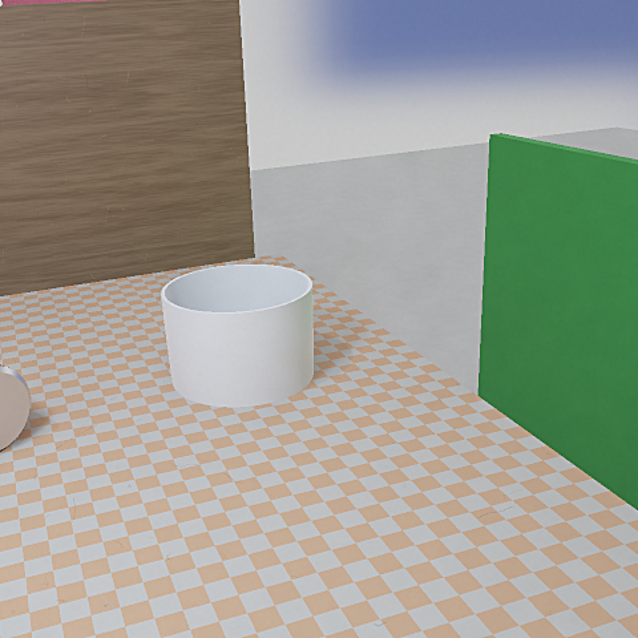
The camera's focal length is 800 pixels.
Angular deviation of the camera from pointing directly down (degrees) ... 69
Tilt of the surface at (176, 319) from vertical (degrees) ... 1
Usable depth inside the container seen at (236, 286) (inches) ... 3.2
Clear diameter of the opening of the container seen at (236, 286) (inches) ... 5.1
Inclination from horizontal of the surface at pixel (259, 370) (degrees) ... 89
